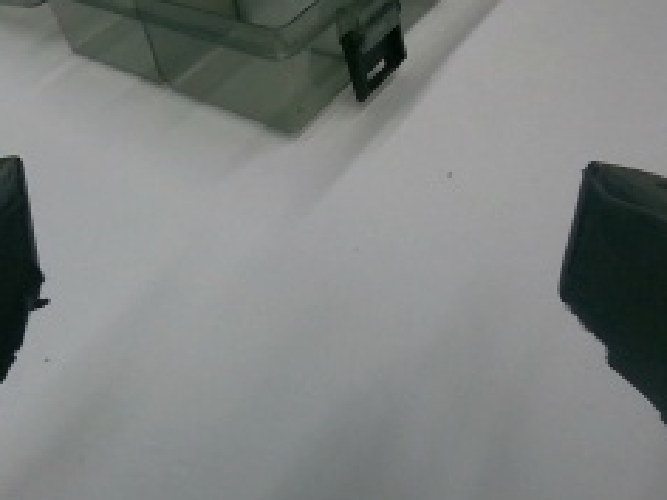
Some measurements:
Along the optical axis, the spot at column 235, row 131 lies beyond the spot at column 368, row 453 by 3 in.
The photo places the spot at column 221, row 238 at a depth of 7 in.
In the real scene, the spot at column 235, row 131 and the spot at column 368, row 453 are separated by 5 in, point to point.
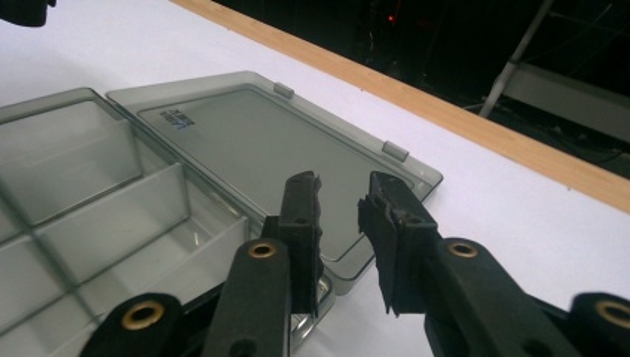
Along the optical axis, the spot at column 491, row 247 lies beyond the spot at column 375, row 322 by 2 in.
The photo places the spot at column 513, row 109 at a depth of 68 in.
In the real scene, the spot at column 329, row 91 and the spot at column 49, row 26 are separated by 12 in, point to point.
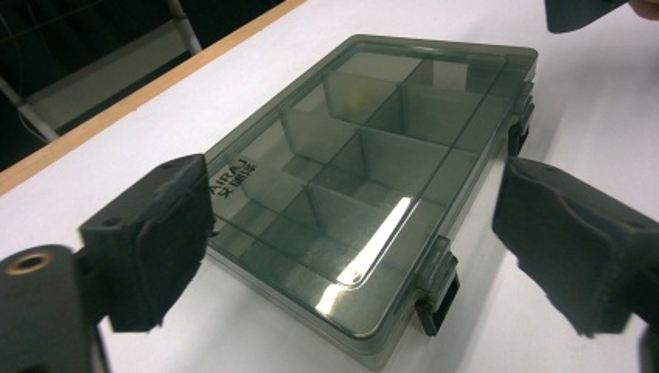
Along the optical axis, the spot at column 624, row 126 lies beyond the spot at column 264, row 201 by 2 in.
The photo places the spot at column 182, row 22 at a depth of 64 in.
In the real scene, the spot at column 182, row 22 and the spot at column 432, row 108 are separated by 71 in, point to point.
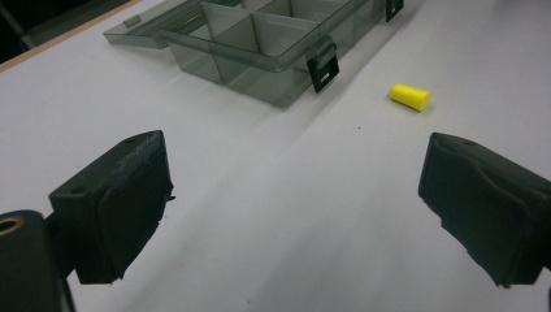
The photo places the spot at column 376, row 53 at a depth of 9 in.
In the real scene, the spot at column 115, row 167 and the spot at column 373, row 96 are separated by 7 in, point to point.
